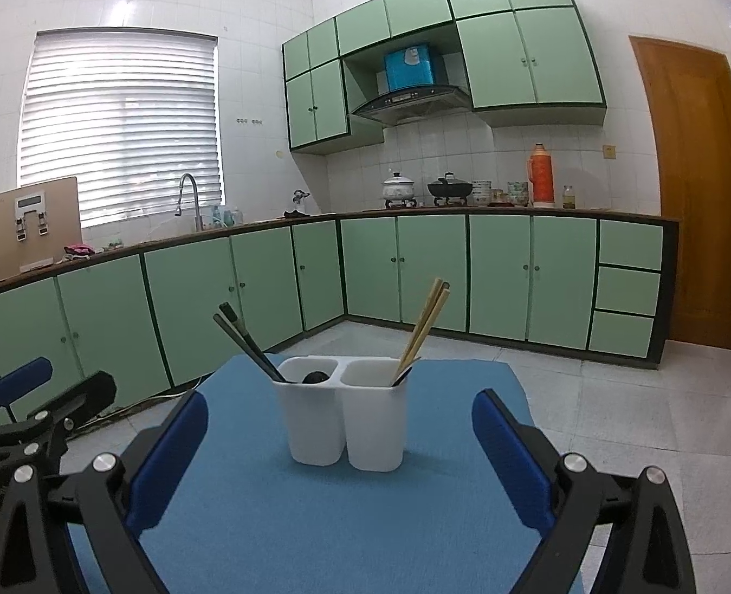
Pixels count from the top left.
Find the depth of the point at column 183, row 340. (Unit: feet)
4.7
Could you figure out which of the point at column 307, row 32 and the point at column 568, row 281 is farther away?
point at column 307, row 32
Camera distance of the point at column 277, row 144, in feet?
7.9
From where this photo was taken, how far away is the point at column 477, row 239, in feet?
5.7
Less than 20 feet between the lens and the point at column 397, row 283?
yes
